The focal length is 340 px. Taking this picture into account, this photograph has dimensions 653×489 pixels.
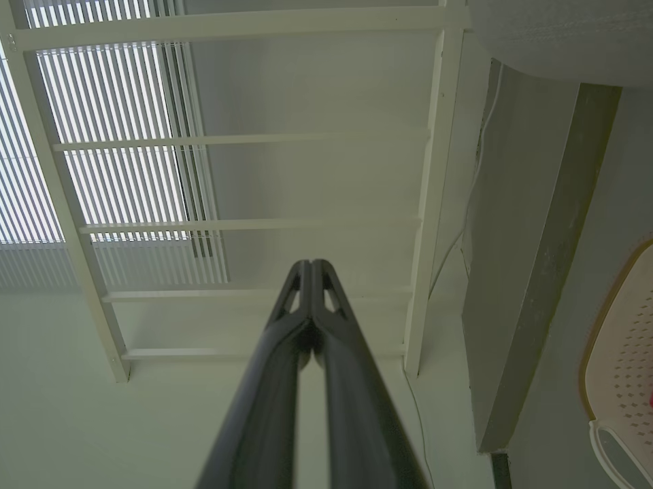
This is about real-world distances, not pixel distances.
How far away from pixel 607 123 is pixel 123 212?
3.716ft

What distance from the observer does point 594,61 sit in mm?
227

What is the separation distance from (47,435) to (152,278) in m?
0.54

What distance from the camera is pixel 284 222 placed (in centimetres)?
75.9

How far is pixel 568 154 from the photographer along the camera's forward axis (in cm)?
57.9

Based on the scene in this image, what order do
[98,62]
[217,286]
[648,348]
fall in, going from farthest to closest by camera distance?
[217,286] → [98,62] → [648,348]

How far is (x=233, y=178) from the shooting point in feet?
3.27

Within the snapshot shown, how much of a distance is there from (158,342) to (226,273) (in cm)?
29.7

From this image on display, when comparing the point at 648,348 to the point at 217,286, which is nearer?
the point at 648,348

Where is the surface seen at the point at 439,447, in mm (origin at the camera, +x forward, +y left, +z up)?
(896, -303, -548)

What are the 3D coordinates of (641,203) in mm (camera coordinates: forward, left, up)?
(515, -482, 63)

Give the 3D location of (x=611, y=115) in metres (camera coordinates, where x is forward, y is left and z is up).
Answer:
(0.551, -0.470, 0.213)

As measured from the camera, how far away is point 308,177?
998 mm

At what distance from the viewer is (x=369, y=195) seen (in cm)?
102.3

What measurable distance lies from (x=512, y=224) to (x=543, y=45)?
545 millimetres

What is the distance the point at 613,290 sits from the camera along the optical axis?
1.327ft

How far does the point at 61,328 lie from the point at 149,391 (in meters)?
0.40

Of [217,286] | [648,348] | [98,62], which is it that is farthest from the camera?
[217,286]

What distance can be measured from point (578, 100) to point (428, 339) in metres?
0.69

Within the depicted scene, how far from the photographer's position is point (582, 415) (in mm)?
640

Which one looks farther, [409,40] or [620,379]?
[409,40]

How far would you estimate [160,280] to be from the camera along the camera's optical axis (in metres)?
1.04
